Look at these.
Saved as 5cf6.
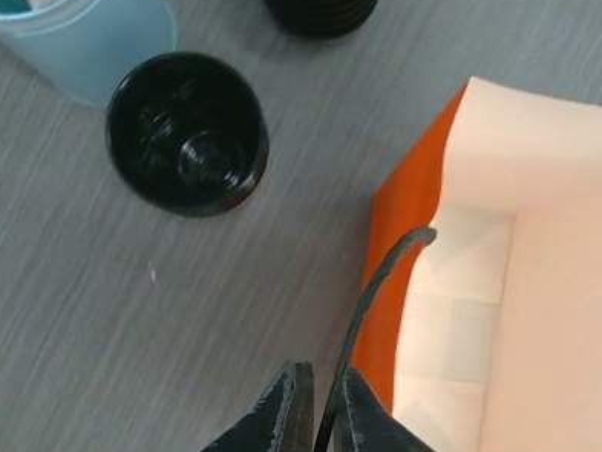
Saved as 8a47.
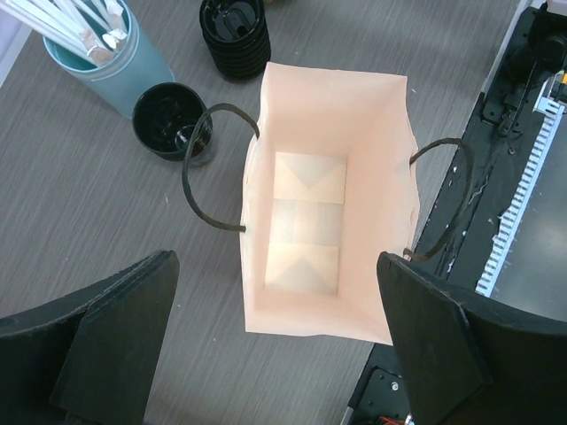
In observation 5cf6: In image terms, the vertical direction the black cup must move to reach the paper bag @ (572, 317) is down.
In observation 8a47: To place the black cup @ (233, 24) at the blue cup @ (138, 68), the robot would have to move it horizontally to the left in the image.
